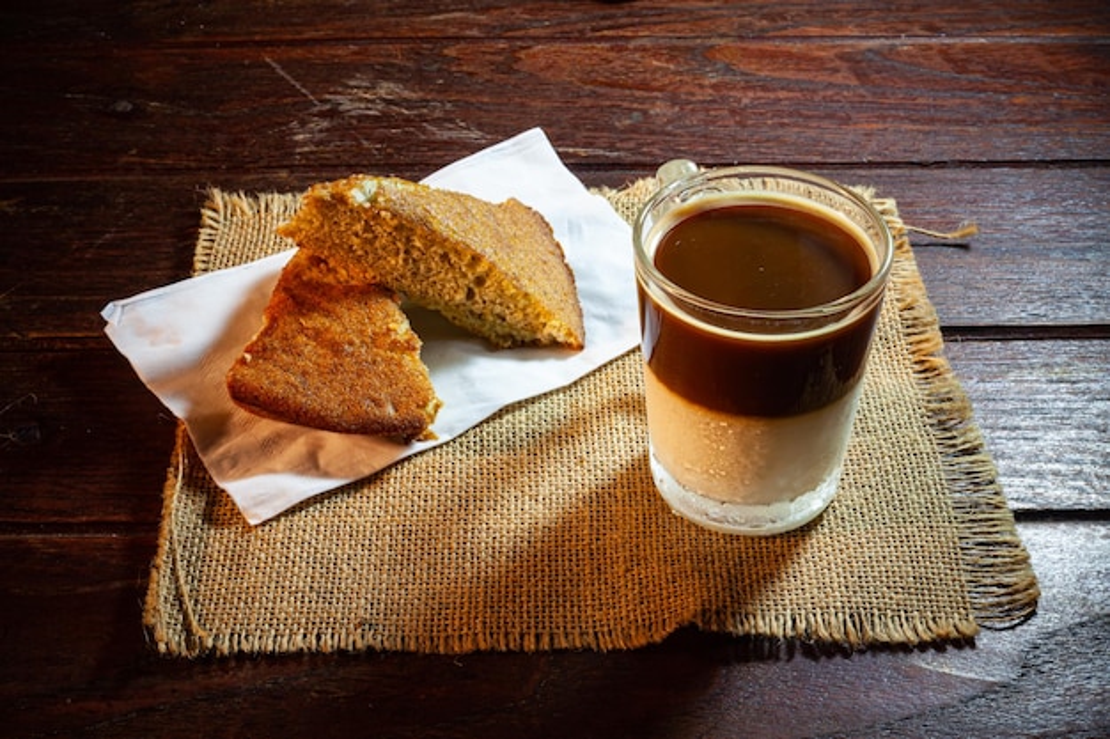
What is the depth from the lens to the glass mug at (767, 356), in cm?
36.4
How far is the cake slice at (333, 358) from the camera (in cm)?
43.5
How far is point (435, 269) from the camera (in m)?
0.45
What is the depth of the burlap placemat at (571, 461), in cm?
40.0
